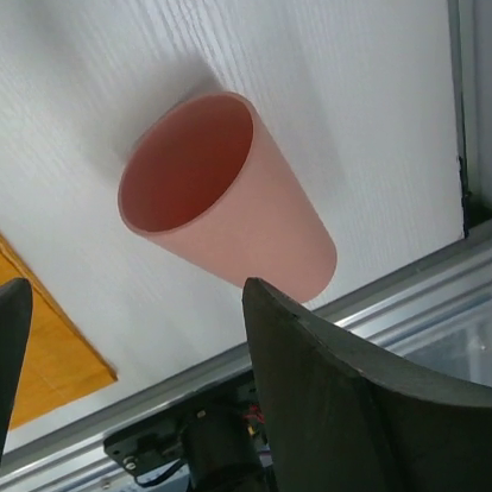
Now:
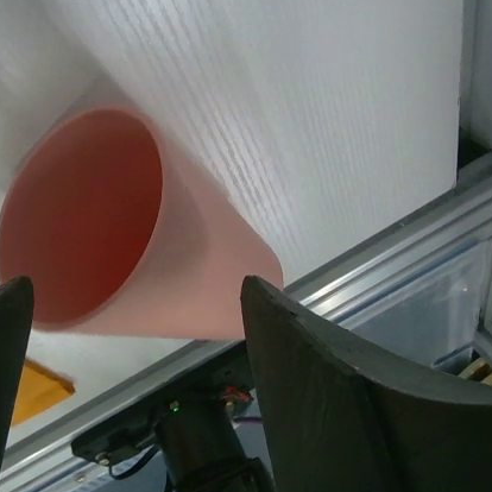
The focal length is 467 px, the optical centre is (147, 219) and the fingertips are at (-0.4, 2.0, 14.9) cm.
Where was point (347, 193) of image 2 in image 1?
[363, 226]
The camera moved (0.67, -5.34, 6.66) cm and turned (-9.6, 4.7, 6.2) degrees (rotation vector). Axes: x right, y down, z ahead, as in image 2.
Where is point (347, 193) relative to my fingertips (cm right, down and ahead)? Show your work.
Same point in image 1: (363, 226)
Lens distortion: small
Without the rotation = (363, 226) rotated by (9.6, -4.7, -6.2) degrees = (316, 127)
Parallax in y = 127 - 193 = -66 px
Pixels from centre = 127 - 219 = -92 px
Depth = (focal length * move down - pixels from centre * move ahead) / parallax = (467 * (-5.34) - (-92) * 6.66) / (-66) = (-2493.78 - (-612.72)) / (-66) = -1881.06 / (-66) = 28.5 cm
Right of the camera = (x - centre x) * depth / focal length = (347 - 147) * 28.5 / 467 = 12.2 cm
Down from the camera = (y - centre y) * depth / focal length = (193 - 219) * 28.5 / 467 = -1.6 cm
Offset = (right, down, depth) - fingertips = (12.2, -1.6, 28.5) - (-0.4, 2.0, 14.9) = (12.6, -3.6, 13.6) cm
Between the fingers? no
